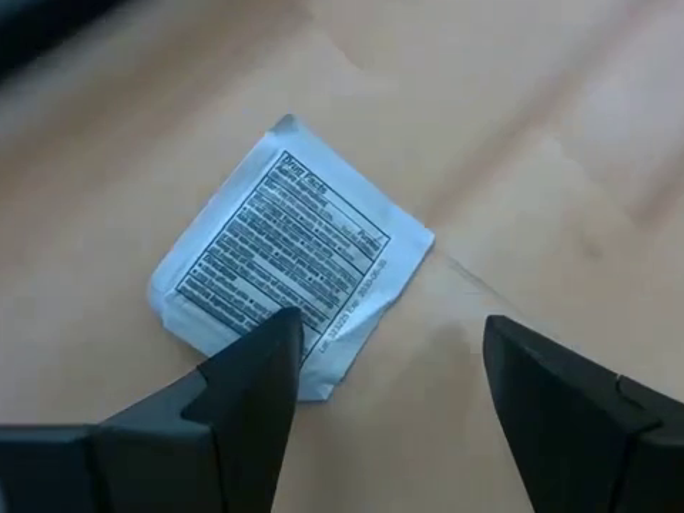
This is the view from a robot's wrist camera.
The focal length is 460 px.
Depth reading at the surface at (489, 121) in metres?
0.118

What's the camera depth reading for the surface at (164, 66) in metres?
0.109

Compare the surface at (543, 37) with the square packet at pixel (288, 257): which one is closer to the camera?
square packet at pixel (288, 257)

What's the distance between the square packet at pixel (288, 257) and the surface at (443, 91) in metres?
0.059

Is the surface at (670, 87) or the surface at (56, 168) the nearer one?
surface at (56, 168)

